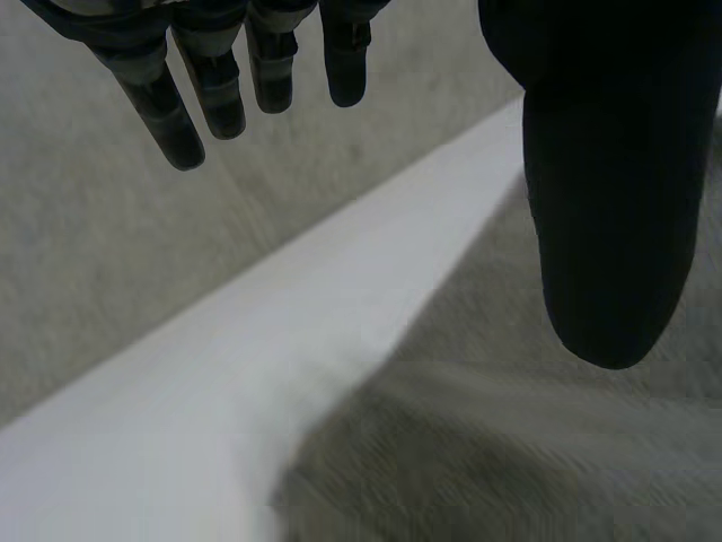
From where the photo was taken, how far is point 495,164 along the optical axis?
578mm

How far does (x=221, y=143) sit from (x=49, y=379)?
38.6 cm

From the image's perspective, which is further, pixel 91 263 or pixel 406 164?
pixel 406 164

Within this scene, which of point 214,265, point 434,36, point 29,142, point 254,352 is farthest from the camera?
point 434,36

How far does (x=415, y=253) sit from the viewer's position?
45.0 cm

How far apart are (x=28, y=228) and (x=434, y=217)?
489 millimetres

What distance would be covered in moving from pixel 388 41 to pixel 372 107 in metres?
0.116

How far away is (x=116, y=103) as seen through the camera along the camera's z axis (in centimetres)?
56.2

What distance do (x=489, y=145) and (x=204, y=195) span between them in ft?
1.413

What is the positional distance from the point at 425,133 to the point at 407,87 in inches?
3.38

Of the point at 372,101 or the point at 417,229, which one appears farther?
the point at 372,101

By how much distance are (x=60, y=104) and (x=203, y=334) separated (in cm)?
33.1

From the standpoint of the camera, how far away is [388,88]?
75.4cm

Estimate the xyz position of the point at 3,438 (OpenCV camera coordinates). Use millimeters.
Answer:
(-420, 192, 515)

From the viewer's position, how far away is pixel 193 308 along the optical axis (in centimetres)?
62.2

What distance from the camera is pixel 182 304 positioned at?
2.074ft

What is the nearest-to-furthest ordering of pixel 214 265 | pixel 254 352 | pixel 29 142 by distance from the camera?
pixel 254 352, pixel 29 142, pixel 214 265

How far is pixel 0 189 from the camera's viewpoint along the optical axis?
516 millimetres

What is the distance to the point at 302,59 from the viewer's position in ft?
2.211

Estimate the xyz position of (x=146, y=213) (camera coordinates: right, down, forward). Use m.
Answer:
(-0.292, -0.082, 0.595)

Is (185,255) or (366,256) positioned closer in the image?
(366,256)

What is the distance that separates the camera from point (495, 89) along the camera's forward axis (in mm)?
876

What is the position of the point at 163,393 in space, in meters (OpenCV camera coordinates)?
(-0.198, 0.118, 0.437)
